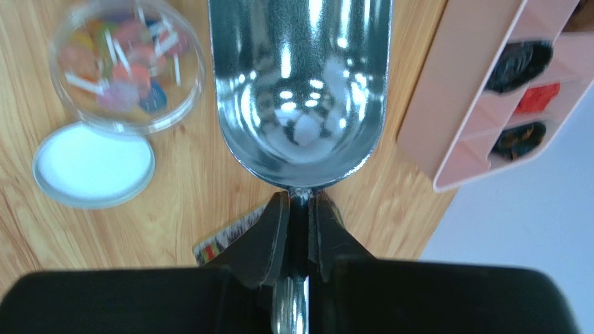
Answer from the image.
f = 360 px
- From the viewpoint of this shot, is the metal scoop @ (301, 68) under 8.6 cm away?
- no
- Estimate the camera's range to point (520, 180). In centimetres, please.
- Point (520, 180) sits about 56.9 cm away.
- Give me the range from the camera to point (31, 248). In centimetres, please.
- It's about 31.4 cm away.
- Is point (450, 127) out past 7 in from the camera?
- yes
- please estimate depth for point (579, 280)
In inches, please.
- Estimated at 20.4 in.
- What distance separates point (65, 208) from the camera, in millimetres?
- The depth is 305 mm.
